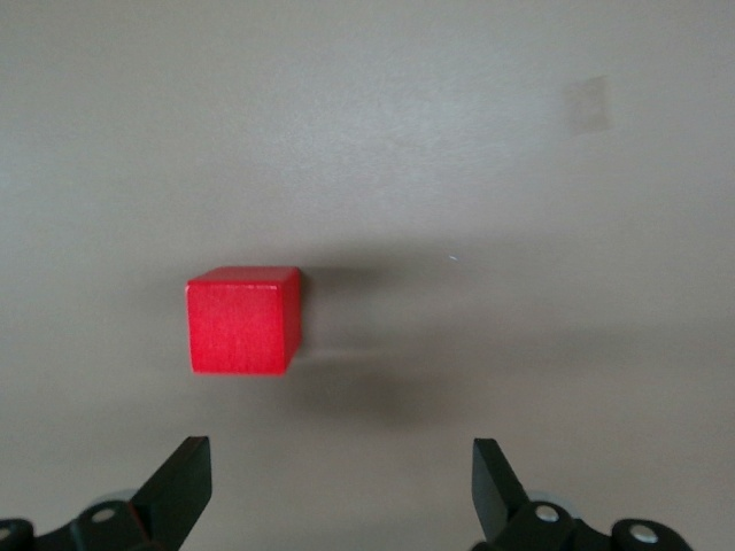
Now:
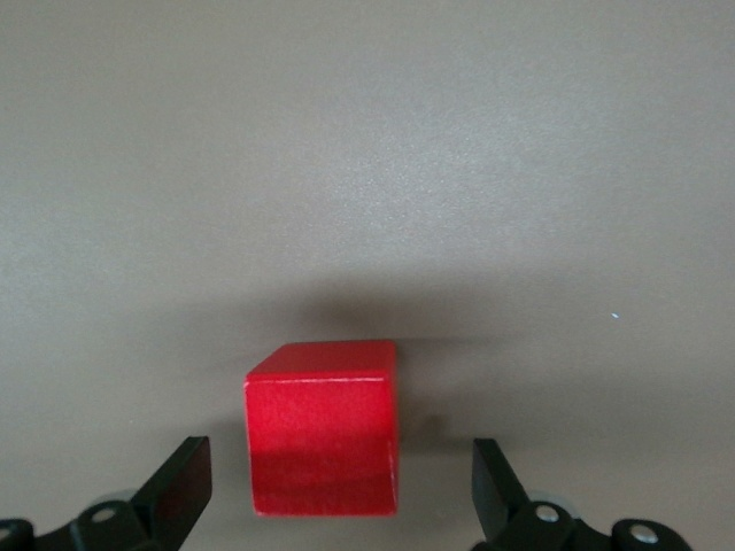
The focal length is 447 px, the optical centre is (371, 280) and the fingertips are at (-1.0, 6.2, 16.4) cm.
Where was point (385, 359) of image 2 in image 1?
[285, 276]
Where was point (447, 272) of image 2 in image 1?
[338, 220]
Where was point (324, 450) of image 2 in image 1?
[238, 331]
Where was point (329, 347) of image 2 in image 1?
[250, 268]
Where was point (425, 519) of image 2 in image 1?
[318, 395]
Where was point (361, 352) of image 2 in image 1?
[270, 271]
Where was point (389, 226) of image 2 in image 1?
[298, 185]
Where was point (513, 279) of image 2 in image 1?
[385, 227]
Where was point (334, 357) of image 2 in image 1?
[251, 273]
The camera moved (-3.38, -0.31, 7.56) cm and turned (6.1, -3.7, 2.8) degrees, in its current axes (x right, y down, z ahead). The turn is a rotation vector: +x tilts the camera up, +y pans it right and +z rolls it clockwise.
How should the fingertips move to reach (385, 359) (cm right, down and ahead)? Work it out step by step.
In image 1: (285, 276)
Lens distortion: small
Without the rotation = (285, 276) rotated by (-6.1, 3.7, -2.8) degrees = (315, 327)
Disparity in x = 315 - 385 = -70 px
Pixels from centre = 315 - 371 = -56 px
Depth = (focal length · move right - pixels from centre · move ahead) / disparity = (447 · (-3.38) - (-56) · 7.56) / (-70) = (-1510.86 - (-423.36)) / (-70) = -1087.5 / (-70) = 15.5 cm
Right of the camera = (x - centre x) · depth / focal length = (385 - 371) · 15.5 / 447 = 0.5 cm
Down from the camera = (y - centre y) · depth / focal length = (359 - 280) · 15.5 / 447 = 2.7 cm
Offset = (right, down, depth) - fingertips = (0.5, 2.7, 15.5) - (-1.0, 6.2, 16.4) = (1.5, -3.5, -0.9) cm
If I closed now, would that point be between the fingertips? no
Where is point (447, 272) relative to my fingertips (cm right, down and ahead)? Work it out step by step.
In image 1: (338, 220)
Lens distortion: small
Without the rotation = (338, 220) rotated by (-6.1, 3.7, -2.8) degrees = (365, 269)
Disparity in x = 365 - 447 = -82 px
Pixels from centre = 365 - 371 = -6 px
Depth = (focal length · move right - pixels from centre · move ahead) / disparity = (447 · (-3.38) - (-6) · 7.56) / (-82) = (-1510.86 - (-45.36)) / (-82) = -1465.5 / (-82) = 17.9 cm
Right of the camera = (x - centre x) · depth / focal length = (447 - 371) · 17.9 / 447 = 3.0 cm
Down from the camera = (y - centre y) · depth / focal length = (272 - 280) · 17.9 / 447 = -0.3 cm
Offset = (right, down, depth) - fingertips = (3.0, -0.3, 17.9) - (-1.0, 6.2, 16.4) = (4.0, -6.5, 1.5) cm
If I closed now, would that point be between the fingertips? no
